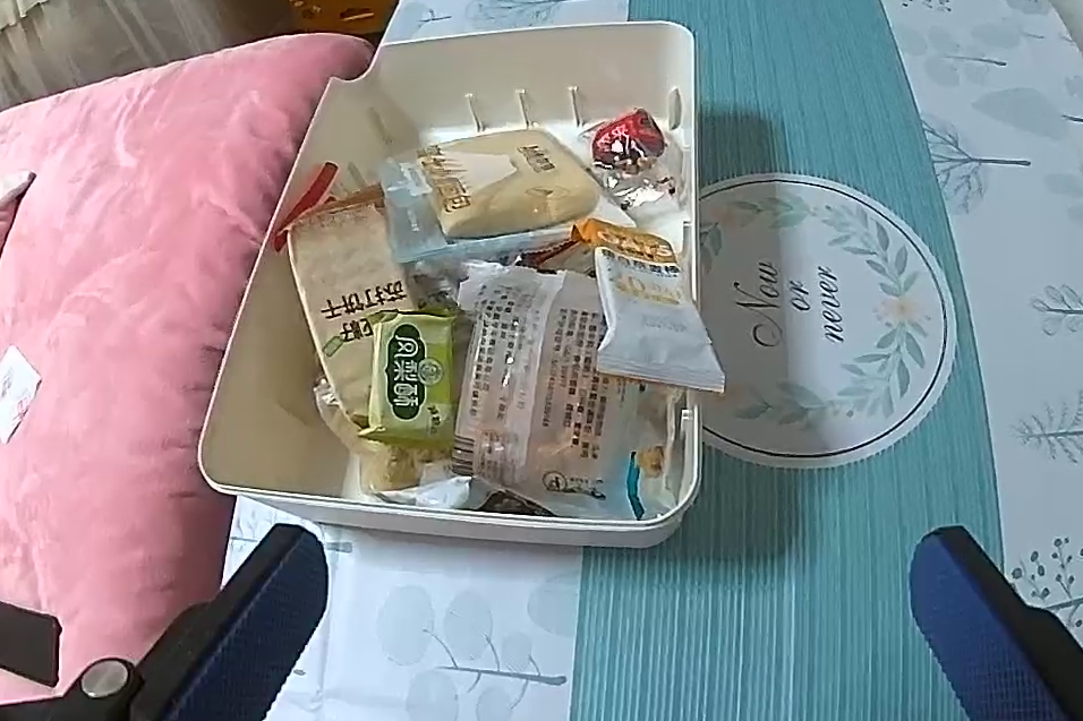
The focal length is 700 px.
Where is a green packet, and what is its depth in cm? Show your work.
Pixel: (410, 382)
Edge pixels: (404, 445), (422, 313)
Size in the image = √((422 - 404)² + (445 - 313)²) = 133 px
True size ≈ 6.5 cm
Distance = focal length · true size / size in the image = 700 · 6.5 / 133 = 34.2 cm
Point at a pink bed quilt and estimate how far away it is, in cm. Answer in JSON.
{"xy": [90, 520], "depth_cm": 52.3}
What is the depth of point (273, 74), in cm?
76.0
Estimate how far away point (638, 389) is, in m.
0.34
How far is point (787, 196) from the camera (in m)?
0.45
